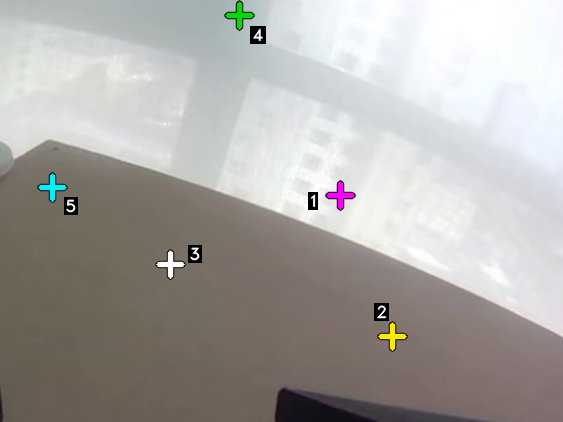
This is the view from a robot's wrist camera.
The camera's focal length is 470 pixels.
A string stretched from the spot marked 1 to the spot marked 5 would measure 49.1 centimeters.
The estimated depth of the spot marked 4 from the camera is 69.1 centimeters.
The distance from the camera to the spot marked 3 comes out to 38.8 centimeters.
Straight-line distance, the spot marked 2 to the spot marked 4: 51.6 centimeters.
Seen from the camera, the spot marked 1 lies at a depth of 79.9 centimeters.
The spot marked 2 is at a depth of 42.6 centimeters.
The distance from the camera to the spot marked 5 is 43.6 centimeters.
